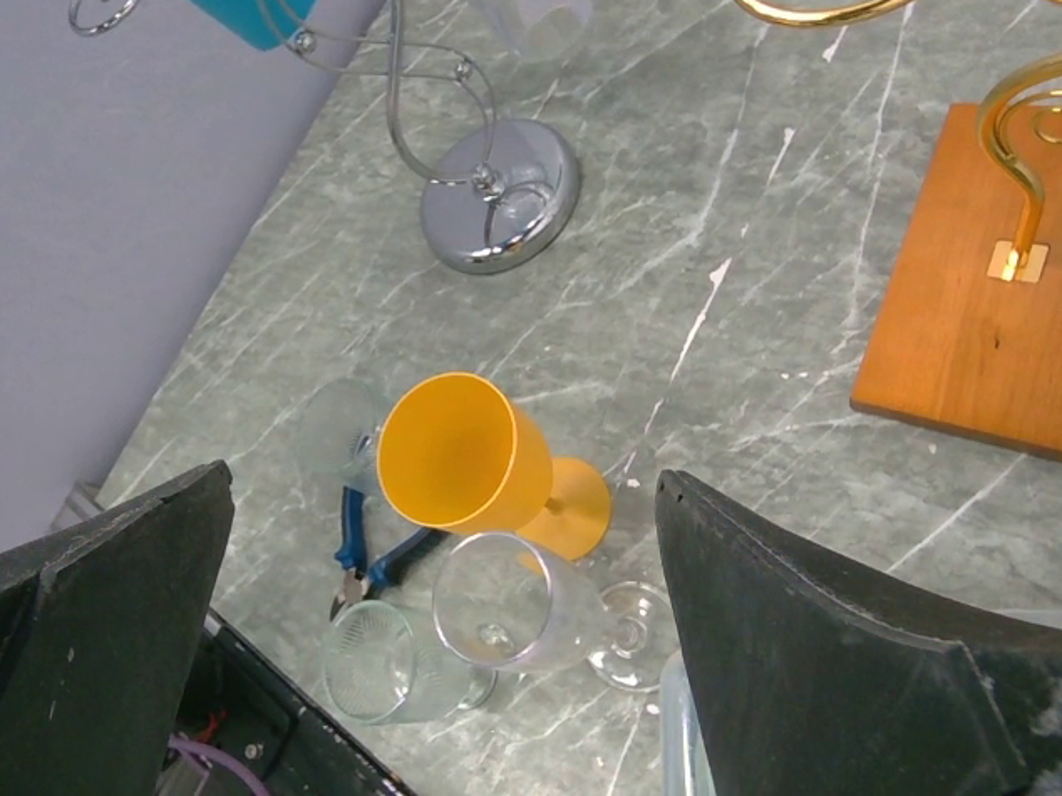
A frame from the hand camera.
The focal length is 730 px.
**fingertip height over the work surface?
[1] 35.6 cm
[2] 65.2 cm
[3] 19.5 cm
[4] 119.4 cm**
1

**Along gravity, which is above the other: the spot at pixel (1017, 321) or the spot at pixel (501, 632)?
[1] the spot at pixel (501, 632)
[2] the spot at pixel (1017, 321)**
1

